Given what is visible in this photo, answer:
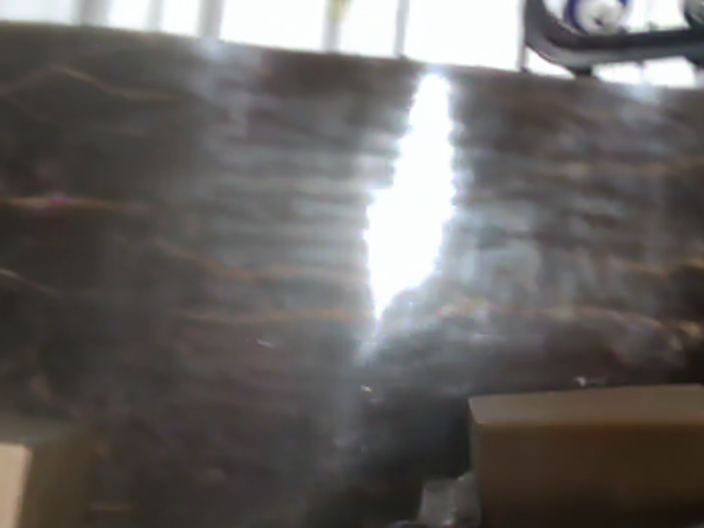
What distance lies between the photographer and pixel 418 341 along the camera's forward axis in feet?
1.080

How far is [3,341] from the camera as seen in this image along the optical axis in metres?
0.339

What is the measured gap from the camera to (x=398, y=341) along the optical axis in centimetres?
33.0

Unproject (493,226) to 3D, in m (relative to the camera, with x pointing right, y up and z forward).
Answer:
(0.051, 0.014, 0.330)

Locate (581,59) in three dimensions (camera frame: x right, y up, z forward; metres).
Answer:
(0.085, 0.076, 0.333)

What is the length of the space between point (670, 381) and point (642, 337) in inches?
0.75

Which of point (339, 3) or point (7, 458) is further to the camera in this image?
point (339, 3)

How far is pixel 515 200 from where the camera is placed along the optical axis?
330 millimetres

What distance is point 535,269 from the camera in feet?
1.077

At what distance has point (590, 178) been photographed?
32.9 centimetres

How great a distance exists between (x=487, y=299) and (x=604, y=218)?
5.2 centimetres

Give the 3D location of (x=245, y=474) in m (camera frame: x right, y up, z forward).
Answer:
(-0.038, -0.075, 0.330)

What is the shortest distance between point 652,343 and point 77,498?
0.208m

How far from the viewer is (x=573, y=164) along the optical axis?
1.083ft

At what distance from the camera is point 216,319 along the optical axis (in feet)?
1.097

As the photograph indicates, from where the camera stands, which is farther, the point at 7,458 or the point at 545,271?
the point at 545,271

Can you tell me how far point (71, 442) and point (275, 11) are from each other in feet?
0.551

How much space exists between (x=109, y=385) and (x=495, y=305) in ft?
0.459

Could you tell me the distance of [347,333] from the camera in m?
0.331

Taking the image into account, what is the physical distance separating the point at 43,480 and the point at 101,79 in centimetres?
14.3
